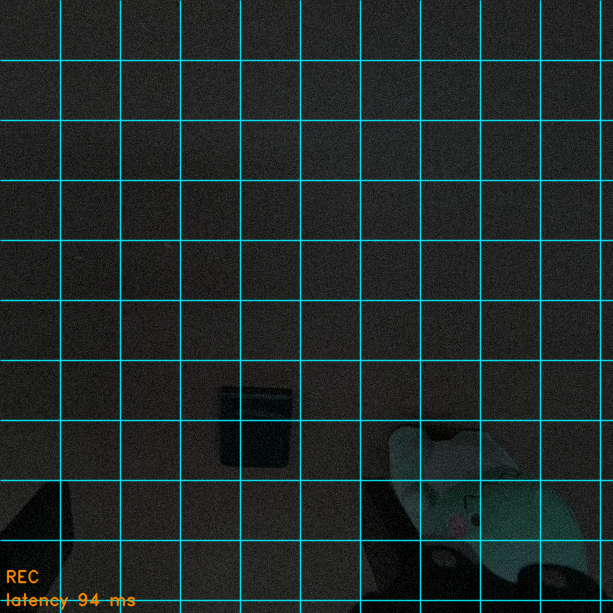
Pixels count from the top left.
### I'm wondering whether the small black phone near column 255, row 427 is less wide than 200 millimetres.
yes

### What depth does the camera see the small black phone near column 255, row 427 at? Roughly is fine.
roughly 490 millimetres

